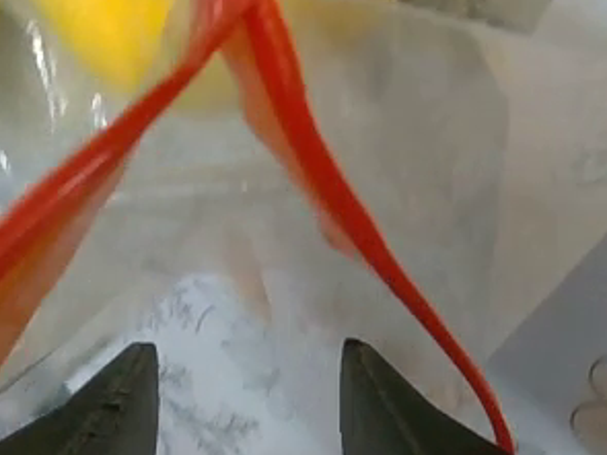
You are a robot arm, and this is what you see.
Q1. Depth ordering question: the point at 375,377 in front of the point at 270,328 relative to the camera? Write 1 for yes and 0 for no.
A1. 1

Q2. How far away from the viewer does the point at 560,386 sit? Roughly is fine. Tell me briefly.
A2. Estimated at 15 cm.

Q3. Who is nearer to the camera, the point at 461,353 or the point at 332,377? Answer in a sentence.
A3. The point at 461,353 is closer to the camera.

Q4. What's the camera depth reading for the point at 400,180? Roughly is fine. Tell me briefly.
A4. Depth: 15 cm.

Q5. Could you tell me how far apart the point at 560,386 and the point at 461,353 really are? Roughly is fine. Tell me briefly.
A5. approx 2 cm

